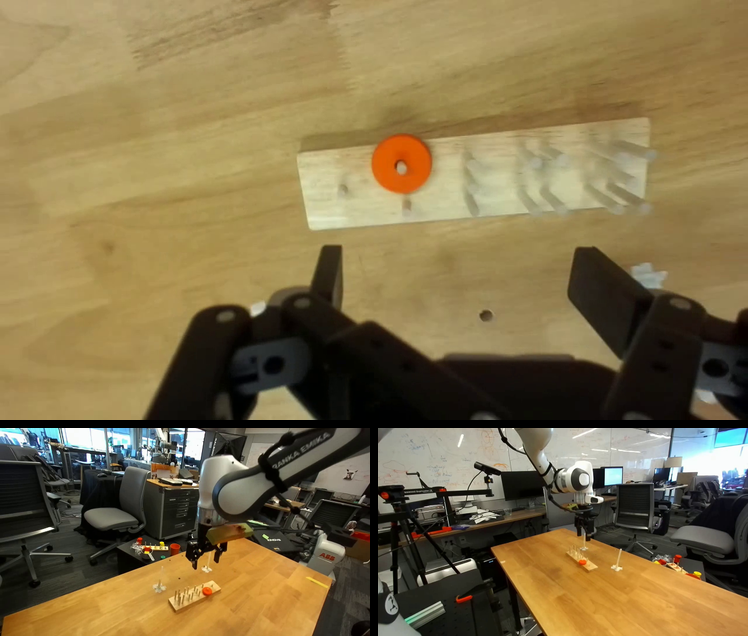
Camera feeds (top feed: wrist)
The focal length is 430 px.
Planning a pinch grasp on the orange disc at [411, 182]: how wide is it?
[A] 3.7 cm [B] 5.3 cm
A

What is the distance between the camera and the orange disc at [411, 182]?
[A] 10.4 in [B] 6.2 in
A

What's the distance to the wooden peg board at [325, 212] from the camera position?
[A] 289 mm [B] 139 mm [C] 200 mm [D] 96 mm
A

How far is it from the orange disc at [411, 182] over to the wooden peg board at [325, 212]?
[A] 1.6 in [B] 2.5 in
B

